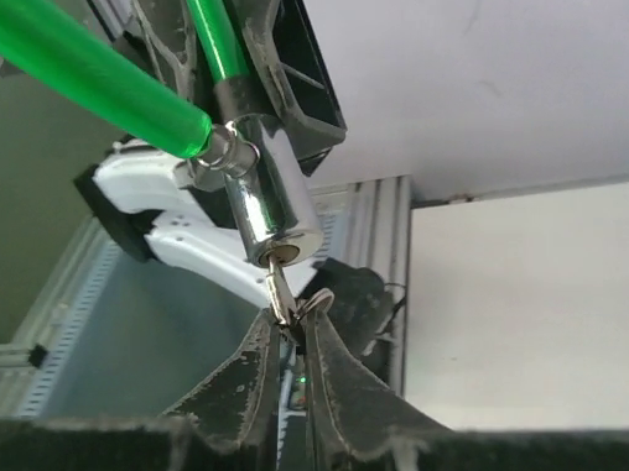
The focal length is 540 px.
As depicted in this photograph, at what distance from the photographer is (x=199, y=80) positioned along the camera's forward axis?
0.17 m

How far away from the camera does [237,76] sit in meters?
0.16

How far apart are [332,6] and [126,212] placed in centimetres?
32.4

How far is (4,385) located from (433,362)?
585 mm

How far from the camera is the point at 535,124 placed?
67.8 cm

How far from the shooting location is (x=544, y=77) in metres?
0.63

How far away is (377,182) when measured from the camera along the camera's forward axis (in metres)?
0.78

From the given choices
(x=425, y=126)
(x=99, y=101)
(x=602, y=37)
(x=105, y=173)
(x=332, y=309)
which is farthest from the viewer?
(x=425, y=126)

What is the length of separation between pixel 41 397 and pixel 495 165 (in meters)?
0.68

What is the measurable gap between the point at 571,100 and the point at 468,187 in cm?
17.4

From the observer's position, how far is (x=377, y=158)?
0.76 metres

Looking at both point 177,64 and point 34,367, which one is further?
point 34,367

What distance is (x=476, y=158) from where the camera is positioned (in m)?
0.73

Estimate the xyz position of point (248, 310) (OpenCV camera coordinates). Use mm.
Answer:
(-85, 97, 679)

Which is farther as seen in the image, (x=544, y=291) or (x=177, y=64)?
(x=544, y=291)

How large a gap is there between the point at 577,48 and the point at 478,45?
106 millimetres

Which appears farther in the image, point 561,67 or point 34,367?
point 34,367

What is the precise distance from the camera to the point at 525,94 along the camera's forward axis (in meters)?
0.65

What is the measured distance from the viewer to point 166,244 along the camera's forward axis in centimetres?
54.6

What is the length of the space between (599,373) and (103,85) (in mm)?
519

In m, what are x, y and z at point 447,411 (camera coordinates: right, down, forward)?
(0.128, 0.170, 0.510)

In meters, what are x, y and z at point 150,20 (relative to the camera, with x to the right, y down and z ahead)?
(-0.065, -0.084, 0.211)

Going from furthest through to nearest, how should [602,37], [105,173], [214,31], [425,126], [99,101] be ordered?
[425,126]
[602,37]
[105,173]
[214,31]
[99,101]
